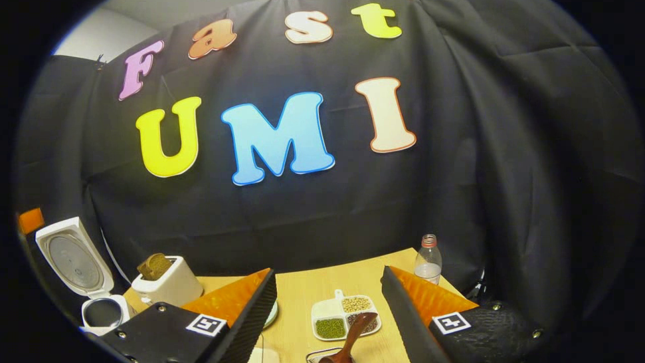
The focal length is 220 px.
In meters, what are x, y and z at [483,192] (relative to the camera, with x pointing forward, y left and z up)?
(0.619, -0.586, -0.045)

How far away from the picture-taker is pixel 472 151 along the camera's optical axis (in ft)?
2.081

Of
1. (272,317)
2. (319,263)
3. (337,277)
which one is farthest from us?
(319,263)

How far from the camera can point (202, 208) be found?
26.62 inches

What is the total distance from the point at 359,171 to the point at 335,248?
315 mm

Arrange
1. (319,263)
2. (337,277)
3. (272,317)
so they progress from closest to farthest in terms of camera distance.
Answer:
1. (272,317)
2. (337,277)
3. (319,263)

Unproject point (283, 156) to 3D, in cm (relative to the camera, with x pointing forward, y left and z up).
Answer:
(68.0, 12.7, 9.1)

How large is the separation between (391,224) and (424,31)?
37.09 inches

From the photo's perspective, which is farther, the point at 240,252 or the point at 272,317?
the point at 240,252

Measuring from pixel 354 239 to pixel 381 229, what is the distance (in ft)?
0.340

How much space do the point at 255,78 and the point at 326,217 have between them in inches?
23.71

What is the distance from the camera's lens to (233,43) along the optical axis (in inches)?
24.47

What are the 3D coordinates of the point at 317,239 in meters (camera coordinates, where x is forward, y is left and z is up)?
(0.709, 0.019, -0.224)

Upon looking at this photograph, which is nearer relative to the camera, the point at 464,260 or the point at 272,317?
the point at 272,317

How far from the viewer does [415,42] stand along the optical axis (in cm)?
65.5

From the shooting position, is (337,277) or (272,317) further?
(337,277)

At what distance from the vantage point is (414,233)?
72.9 cm

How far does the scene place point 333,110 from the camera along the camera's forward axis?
67.5 centimetres

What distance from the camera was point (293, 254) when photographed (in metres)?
0.711

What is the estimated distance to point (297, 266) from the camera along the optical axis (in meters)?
0.716

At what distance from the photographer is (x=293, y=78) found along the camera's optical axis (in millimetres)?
657

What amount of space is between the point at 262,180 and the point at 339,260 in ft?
1.371

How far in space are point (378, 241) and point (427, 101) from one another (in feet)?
2.020
